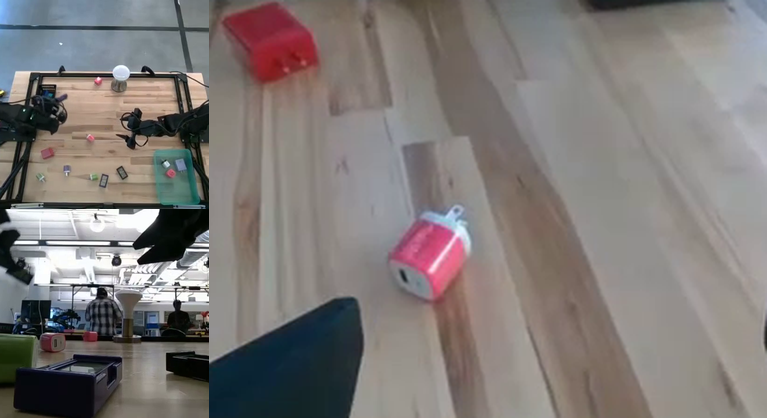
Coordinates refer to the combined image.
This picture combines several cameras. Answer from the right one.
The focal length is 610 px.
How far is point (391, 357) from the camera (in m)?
0.295
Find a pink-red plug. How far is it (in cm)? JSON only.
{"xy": [430, 258], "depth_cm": 30.1}
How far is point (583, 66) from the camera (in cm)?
45.5
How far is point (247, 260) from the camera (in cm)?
33.2
